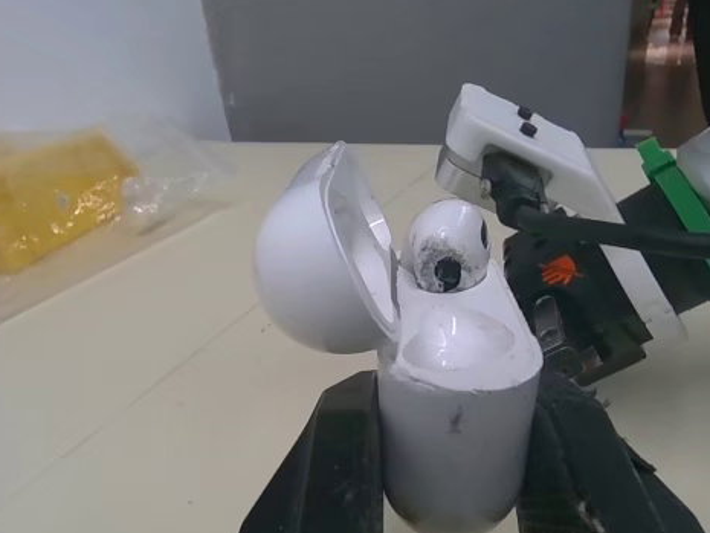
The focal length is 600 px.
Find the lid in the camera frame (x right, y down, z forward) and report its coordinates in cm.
(-0.8, -0.8, 7.1)

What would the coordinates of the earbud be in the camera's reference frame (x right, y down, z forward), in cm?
(0.7, -1.2, 7.9)

